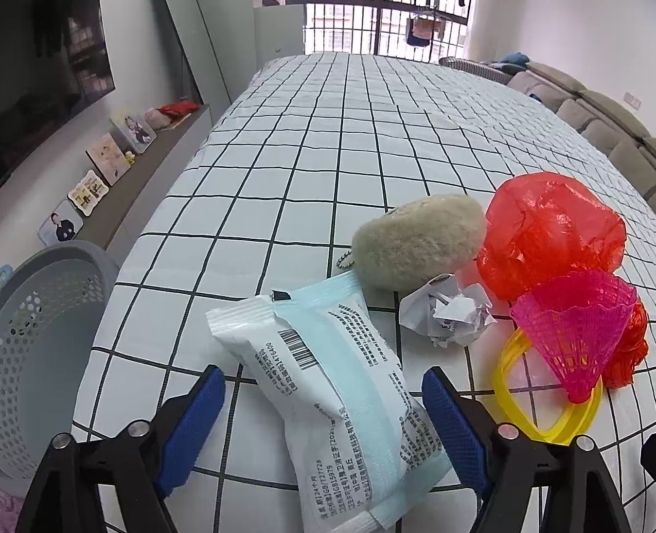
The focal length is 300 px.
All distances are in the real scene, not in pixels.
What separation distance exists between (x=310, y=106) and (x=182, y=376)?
36.9 centimetres

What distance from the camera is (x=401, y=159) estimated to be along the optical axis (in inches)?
10.69

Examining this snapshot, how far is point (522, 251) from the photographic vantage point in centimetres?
13.7

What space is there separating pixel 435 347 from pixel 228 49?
2218 mm

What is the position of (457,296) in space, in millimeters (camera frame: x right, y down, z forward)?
(57, 13, 122)

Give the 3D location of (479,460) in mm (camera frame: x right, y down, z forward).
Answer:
(40, 50, 58)

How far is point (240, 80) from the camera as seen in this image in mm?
1773

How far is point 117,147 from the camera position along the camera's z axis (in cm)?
91.8

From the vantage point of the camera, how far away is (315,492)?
0.084 m

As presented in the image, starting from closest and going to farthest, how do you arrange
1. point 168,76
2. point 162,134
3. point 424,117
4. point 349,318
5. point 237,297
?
point 349,318 → point 237,297 → point 424,117 → point 162,134 → point 168,76

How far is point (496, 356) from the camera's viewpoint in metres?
0.138

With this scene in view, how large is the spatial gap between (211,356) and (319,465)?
7.7 cm

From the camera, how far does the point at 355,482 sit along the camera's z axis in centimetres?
8.4

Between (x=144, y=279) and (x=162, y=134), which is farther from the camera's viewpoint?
(x=162, y=134)

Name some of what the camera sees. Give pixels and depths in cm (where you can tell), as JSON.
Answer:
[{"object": "checked tablecloth", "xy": [304, 169], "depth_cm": 24.9}, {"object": "grey perforated basket", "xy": [27, 354]}, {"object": "beige fuzzy keychain pouch", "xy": [416, 240], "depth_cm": 12.4}]

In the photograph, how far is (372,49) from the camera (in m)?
3.003

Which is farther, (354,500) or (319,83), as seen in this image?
(319,83)

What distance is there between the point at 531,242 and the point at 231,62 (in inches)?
87.02
